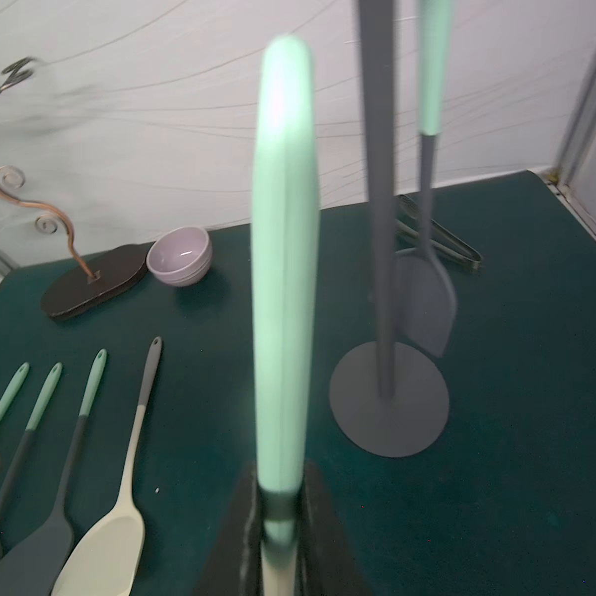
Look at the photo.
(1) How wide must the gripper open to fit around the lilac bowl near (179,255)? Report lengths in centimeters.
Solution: Approximately 12.2 cm.
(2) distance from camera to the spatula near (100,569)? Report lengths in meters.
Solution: It's roughly 0.351 m from the lens.
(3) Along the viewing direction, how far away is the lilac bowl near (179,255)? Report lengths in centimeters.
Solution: The depth is 63.2 cm.
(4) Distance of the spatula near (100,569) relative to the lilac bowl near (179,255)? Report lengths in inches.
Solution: I get 17.3 in.
